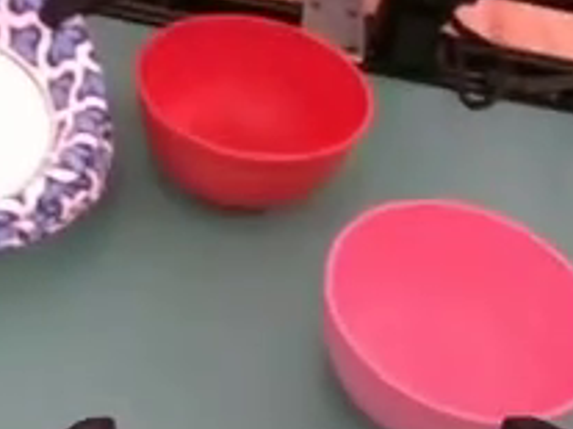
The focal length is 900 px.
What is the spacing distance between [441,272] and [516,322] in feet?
0.166

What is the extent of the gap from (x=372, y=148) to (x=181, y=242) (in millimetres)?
176

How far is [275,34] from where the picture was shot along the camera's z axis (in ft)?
2.067

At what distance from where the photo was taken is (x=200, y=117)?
2.042 ft

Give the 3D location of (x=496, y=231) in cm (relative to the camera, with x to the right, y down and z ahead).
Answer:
(12.0, 1.1, 52.7)

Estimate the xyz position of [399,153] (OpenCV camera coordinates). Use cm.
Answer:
(8.1, -4.3, 67.4)

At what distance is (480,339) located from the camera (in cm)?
51.9

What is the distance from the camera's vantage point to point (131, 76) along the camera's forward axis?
2.238 ft

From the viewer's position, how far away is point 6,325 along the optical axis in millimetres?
493

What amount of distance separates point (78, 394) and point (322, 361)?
0.142 m

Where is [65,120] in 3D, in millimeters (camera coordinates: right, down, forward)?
(-143, -59, 577)

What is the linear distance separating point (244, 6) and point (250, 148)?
179 mm

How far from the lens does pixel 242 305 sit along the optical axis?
1.765 ft

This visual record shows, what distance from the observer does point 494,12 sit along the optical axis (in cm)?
84.3

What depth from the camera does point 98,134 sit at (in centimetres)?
56.2

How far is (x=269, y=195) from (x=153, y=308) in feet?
0.327

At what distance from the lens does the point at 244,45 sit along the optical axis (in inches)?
24.84
